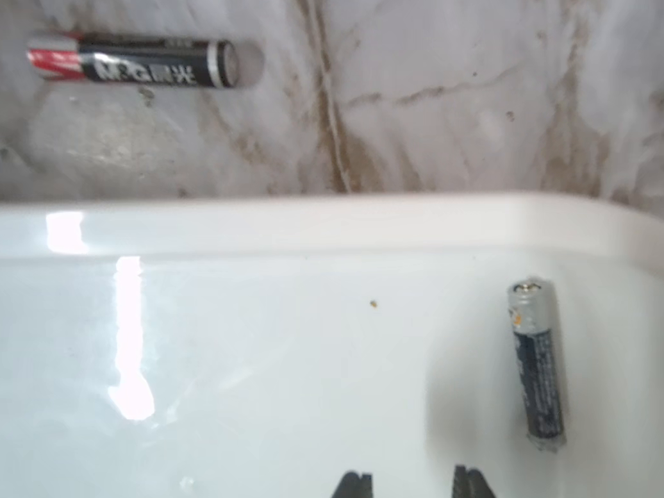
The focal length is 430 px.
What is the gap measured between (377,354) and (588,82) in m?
0.086

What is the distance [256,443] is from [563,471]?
0.090 m

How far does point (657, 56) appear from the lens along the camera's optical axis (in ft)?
0.309

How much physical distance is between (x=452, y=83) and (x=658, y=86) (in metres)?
0.053

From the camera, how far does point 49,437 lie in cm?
13.3

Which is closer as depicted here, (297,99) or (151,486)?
(297,99)

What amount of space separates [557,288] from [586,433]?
0.043 m

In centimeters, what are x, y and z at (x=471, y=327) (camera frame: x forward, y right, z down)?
(11.3, 3.8, 2.0)

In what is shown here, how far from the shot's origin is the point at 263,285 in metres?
0.118

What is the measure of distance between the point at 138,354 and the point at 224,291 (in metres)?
0.028

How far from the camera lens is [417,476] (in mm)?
124

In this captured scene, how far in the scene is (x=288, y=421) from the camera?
12.4 cm

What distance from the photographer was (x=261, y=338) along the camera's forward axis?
120mm

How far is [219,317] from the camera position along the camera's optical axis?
120mm

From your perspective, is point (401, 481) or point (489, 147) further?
point (401, 481)

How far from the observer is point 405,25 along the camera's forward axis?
4.02 inches

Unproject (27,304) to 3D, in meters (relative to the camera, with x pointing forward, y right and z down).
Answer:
(0.127, -0.075, 0.013)

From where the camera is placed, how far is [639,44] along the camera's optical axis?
9.4 centimetres

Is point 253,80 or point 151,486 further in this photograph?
point 151,486

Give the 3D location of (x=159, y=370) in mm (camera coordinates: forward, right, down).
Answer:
(125, -44, 30)

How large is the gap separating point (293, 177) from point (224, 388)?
0.056 m
